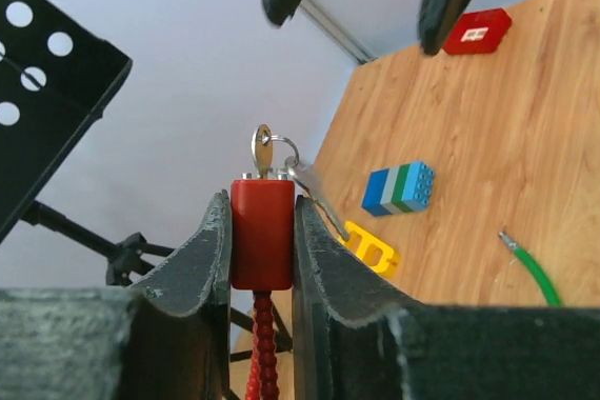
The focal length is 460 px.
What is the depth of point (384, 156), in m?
0.77
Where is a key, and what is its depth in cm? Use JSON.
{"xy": [262, 139], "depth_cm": 14.5}
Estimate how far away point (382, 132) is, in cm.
82.0
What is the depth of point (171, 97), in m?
0.82
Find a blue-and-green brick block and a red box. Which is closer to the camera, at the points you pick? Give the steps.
Blue-and-green brick block: pixel (399, 186), depth ≈ 65.0 cm
Red box: pixel (482, 26), depth ≈ 72.2 cm
Compare the depths: 65.0 < 72.2
Answer: blue-and-green brick block
